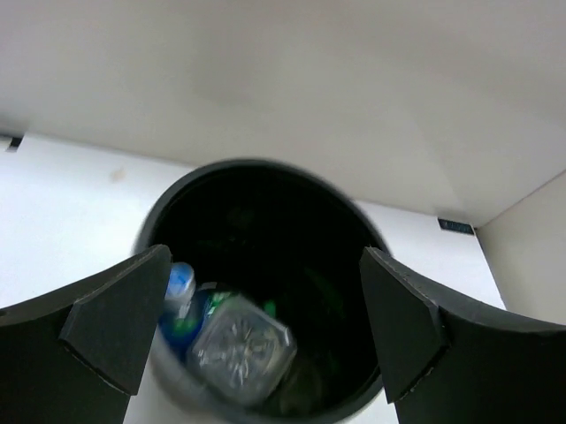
[INFO] point (534, 150) observed depth: 635 mm
[INFO] point (100, 383) observed depth: 93 mm
[INFO] point (70, 262) observed depth: 485 mm
[INFO] point (421, 269) observed depth: 710 mm
[INFO] point (512, 325) observed depth: 65 mm
[INFO] point (321, 368) observed depth: 389 mm
[INFO] point (153, 108) depth (from camera): 561 mm
